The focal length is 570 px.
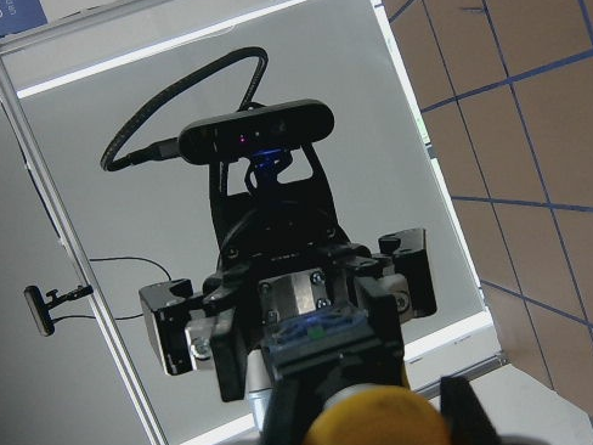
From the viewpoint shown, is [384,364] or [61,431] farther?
[61,431]

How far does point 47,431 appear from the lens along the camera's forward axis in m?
2.407

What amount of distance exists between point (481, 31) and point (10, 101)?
1028mm

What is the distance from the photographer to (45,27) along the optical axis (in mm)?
1351

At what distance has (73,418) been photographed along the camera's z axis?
94.89 inches

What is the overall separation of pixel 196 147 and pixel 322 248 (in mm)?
85

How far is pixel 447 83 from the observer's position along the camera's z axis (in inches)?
48.09

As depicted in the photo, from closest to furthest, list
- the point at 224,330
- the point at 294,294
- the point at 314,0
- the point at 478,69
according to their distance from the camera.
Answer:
the point at 224,330 → the point at 294,294 → the point at 478,69 → the point at 314,0

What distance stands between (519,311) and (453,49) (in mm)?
640

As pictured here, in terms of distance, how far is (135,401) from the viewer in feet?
4.827

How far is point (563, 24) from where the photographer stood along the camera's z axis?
0.784 metres

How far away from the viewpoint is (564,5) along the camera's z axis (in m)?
0.765

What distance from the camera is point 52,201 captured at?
1331mm

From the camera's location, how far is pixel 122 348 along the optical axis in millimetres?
1434

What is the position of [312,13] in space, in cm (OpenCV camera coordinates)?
(6.9, -88.3, 237.5)

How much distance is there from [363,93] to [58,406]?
182.7 centimetres

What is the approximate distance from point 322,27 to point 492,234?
142.2cm

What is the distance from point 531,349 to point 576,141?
0.671m

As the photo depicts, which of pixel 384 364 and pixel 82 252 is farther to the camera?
pixel 82 252

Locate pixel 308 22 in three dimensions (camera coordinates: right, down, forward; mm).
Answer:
(49, -847, 2377)

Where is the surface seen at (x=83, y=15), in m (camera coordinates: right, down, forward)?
(-0.507, -0.494, 1.365)

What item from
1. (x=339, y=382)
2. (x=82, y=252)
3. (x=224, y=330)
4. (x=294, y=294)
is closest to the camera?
(x=339, y=382)

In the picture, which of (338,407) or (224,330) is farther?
(224,330)
